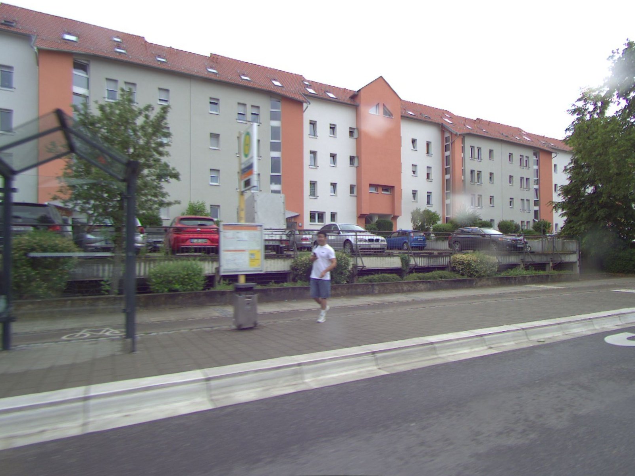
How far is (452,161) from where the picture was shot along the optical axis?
41.5 metres

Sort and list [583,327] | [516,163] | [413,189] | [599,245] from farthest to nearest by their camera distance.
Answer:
[516,163], [413,189], [599,245], [583,327]

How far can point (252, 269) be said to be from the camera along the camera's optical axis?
721cm

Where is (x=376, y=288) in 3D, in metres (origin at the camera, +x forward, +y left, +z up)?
(13.26, -2.02, -1.67)

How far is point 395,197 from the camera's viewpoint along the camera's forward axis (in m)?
39.0

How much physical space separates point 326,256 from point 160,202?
5.98m

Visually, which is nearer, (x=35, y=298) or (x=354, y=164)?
(x=35, y=298)

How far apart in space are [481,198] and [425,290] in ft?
116

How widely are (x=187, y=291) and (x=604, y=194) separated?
2678cm

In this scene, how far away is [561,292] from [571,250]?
469 inches

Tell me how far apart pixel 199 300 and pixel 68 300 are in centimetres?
287

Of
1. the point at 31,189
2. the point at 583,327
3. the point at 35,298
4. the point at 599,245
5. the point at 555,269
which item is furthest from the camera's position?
the point at 31,189

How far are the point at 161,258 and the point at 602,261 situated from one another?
26468mm

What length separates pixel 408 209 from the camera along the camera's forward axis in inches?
1606

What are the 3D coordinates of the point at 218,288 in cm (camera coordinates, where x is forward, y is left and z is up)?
(1080, 268, -133)

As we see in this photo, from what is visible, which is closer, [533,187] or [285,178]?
[285,178]

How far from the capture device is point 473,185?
145 feet

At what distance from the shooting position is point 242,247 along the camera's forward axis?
23.4ft

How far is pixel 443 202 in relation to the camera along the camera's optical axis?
4299 centimetres

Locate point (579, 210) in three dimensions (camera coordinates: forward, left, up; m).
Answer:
(25.37, -17.63, 1.76)

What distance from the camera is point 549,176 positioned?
4961 cm

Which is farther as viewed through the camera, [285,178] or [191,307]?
[285,178]

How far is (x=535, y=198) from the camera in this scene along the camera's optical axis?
162 ft
